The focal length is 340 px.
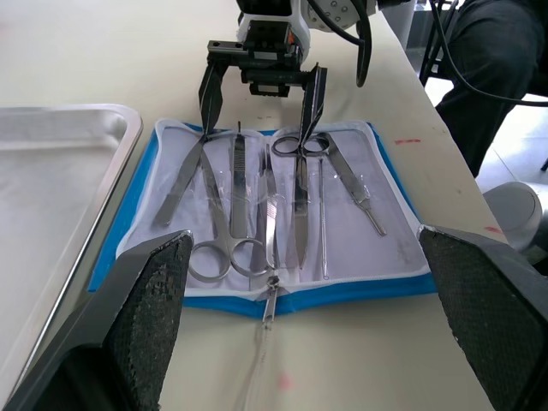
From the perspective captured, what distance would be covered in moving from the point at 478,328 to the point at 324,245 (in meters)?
0.119

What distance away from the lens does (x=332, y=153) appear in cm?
25.0

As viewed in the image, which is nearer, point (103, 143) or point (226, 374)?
point (226, 374)

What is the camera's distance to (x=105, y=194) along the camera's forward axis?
209mm

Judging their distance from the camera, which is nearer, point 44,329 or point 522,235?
point 44,329

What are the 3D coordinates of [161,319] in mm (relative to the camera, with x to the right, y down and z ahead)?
(-26, 26, 75)

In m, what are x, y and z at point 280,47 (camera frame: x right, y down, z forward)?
(0.004, -0.120, 0.256)

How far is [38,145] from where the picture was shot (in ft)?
0.988

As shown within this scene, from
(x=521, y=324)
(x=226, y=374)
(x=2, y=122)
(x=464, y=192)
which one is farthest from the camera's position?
(x=2, y=122)

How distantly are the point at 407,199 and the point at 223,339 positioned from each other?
0.452 ft

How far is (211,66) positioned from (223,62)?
11 millimetres

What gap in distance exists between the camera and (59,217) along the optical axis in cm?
23.6

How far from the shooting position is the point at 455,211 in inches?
8.17

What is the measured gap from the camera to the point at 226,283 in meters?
0.179

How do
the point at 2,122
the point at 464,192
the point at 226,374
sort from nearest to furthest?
the point at 226,374 < the point at 464,192 < the point at 2,122

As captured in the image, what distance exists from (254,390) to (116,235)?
116mm

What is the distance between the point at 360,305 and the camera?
16.8cm

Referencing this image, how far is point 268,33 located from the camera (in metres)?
0.255

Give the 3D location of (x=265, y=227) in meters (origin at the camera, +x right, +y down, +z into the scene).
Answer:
(-0.006, 0.013, 0.203)

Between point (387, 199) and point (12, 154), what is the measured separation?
32.3cm

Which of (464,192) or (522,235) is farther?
(522,235)

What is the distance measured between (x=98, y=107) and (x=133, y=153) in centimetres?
5.2

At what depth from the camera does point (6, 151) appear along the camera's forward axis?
0.304 m
